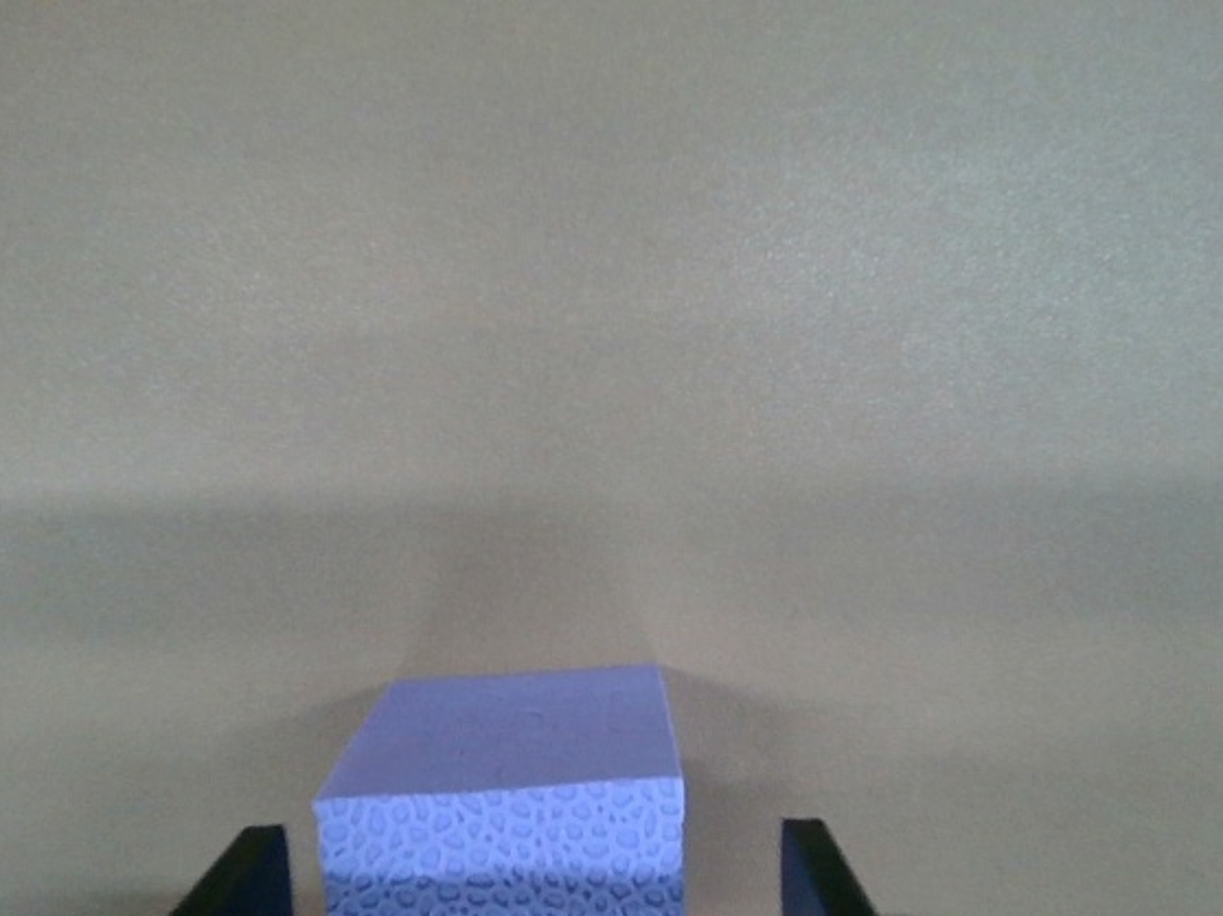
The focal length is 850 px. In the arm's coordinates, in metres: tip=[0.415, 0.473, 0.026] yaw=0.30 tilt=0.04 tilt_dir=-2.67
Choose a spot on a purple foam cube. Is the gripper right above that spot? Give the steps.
Purple foam cube: at (503, 811)
Spot straight below the gripper: (536, 838)
Gap right in the picture: about -0.002 m
Gap up in the picture: about 0.021 m
Picture right, in the arm's axes = (cos(yaw), sin(yaw)) = (cos(0.30), sin(0.30)) = (0.955, 0.296)
Picture up, in the arm's axes = (-sin(yaw), cos(yaw)) = (-0.296, 0.955)
Move = gap right * picture right + gap up * picture up = -0.002 * (0.955, 0.296) + 0.021 * (-0.296, 0.955) = (-0.008, 0.019) m
Target = tip + move = (0.415, 0.473) + (-0.008, 0.019) = (0.407, 0.492) m
Distance to move = sqrt((-0.008)^2 + 0.019^2) = 0.021 m
Lined up (within 0.02 m)? 0.021 >= 0.02, so no
